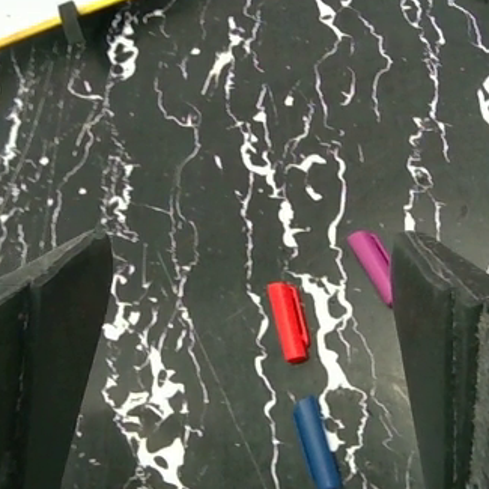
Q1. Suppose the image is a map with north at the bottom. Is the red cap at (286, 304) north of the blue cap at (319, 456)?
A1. No.

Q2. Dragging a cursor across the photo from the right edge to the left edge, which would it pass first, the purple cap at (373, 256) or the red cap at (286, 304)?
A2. The purple cap.

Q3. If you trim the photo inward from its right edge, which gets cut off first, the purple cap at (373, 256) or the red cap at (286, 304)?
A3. The purple cap.

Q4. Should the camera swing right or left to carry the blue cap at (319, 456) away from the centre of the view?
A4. Left.

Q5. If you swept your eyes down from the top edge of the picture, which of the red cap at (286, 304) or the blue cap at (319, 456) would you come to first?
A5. The red cap.

